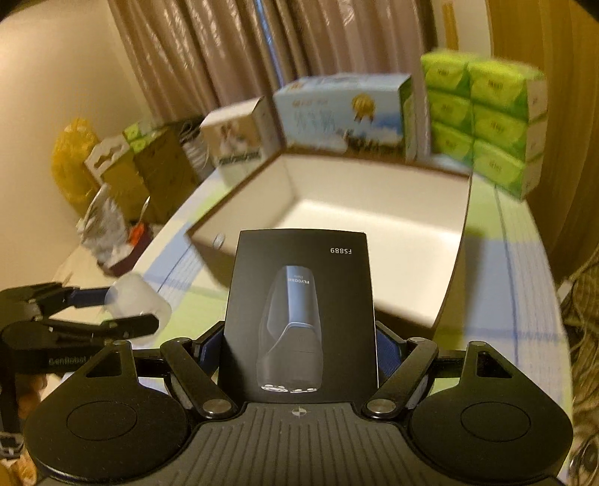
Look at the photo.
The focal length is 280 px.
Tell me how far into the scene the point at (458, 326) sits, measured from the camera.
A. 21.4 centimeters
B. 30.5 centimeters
B. 30.5 centimeters

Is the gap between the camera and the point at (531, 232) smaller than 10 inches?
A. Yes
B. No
B. No

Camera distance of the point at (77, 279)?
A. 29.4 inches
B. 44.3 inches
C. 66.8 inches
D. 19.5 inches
B. 44.3 inches

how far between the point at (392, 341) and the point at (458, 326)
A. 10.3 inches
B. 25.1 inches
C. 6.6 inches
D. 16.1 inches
A. 10.3 inches

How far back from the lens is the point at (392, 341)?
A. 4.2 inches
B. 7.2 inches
A. 4.2 inches

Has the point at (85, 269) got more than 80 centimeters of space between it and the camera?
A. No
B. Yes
B. Yes

